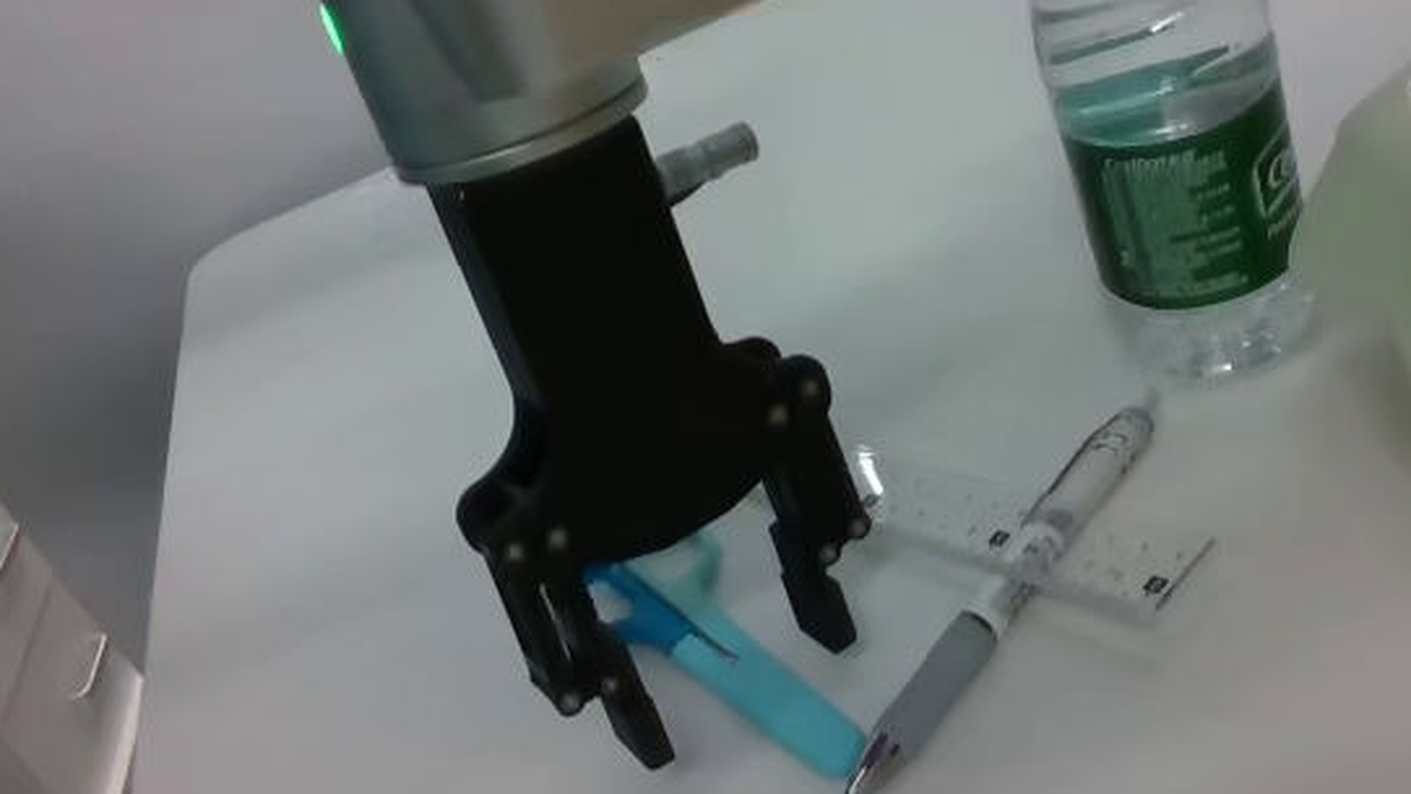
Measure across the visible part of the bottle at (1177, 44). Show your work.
True size ≈ 5.9 cm
Opposite edges: (1038, 70), (1271, 28)
Size in the image = √((1271 − 1038)² + (70 − 28)²) = 237 px
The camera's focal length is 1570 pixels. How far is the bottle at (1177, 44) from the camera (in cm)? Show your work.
Distance = focal length × true size / size in the image = 1570 × 5.9 / 237 = 39.1 cm
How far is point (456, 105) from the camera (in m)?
0.29
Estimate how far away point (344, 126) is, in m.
0.82
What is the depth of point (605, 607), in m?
0.46
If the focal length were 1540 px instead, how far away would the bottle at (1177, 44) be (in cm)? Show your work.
Distance = focal length × true size / size in the image = 1540 × 5.9 / 237 = 38.3 cm
